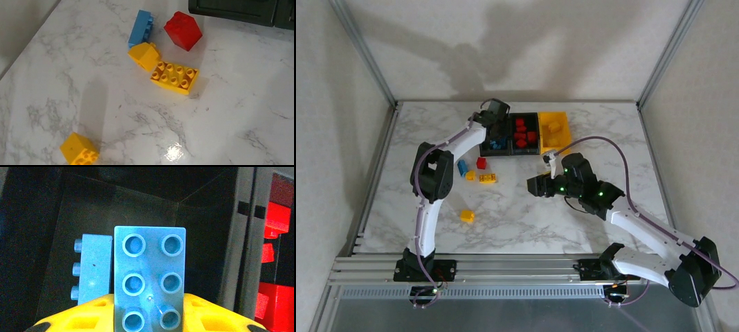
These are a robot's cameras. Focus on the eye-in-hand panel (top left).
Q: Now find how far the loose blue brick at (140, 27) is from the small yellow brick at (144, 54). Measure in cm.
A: My estimate is 5.5 cm.
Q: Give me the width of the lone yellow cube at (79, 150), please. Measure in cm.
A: Probably around 5.0 cm.
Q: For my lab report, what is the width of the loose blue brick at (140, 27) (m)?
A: Roughly 0.027 m.
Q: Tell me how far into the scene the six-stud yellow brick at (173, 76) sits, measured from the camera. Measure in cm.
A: The depth is 33.7 cm.
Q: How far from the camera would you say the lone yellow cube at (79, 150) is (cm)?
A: I'd say 34.3 cm.
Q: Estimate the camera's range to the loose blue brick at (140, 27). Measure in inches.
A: Looks like 15.4 in.
